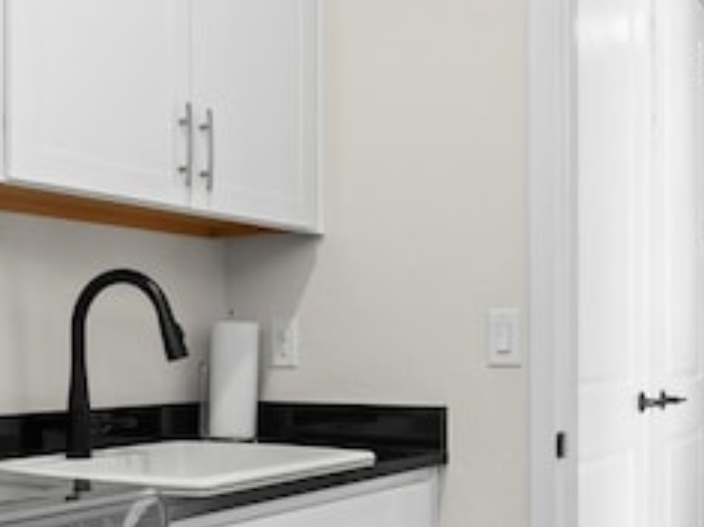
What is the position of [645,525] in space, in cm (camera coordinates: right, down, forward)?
(87, 78, 312)

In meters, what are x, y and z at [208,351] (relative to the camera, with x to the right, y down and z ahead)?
(-0.33, 0.21, 2.46)

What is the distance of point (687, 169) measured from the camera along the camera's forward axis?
3.71 m

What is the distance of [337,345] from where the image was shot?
2.37 metres

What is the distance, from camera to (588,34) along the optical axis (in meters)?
2.73

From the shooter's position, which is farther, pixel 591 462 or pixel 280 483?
pixel 591 462

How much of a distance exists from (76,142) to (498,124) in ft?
2.84

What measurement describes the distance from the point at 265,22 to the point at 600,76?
101 cm

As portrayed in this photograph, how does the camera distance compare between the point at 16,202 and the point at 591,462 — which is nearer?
the point at 16,202

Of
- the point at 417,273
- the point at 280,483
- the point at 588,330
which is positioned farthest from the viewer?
the point at 588,330

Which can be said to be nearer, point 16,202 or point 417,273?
point 16,202

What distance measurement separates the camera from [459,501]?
86.5 inches

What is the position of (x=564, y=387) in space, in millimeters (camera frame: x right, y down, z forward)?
(426, 251, 2134)

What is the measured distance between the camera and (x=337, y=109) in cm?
241

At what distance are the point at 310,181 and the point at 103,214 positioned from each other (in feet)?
1.55

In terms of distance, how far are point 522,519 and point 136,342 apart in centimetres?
88

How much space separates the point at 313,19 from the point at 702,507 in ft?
7.78

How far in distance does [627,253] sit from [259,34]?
52.1 inches

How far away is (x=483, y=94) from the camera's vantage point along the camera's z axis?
2.25 metres

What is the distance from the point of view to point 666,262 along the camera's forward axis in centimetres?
341

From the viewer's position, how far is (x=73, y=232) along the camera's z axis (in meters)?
2.14

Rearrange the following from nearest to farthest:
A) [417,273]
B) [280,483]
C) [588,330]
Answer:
[280,483] < [417,273] < [588,330]

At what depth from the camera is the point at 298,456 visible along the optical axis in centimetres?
210
